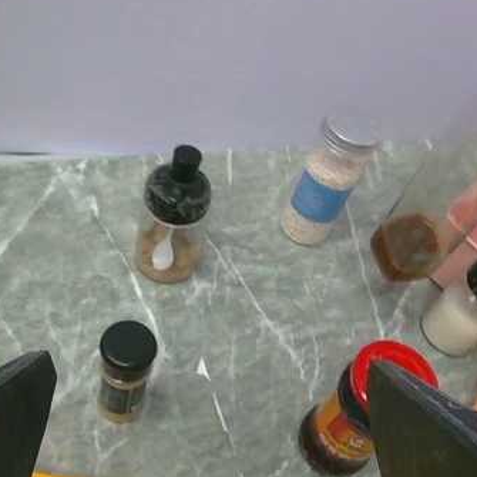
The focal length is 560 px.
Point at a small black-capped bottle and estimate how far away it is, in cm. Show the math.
Location: (127, 342)
Edges: (102, 371), (150, 372)
Span in pixels = sqrt((150 - 102)^2 + (372 - 371)^2) = 48 px
Physical span ≈ 3.5 cm
Depth = focal length * physical span / span in pixels = 560 * 3.5 / 48 = 40.8 cm
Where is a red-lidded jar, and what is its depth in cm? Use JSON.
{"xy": [336, 442], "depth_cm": 43.9}
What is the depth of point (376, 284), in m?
0.63
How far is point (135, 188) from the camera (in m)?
0.63
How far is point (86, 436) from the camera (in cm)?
46.0
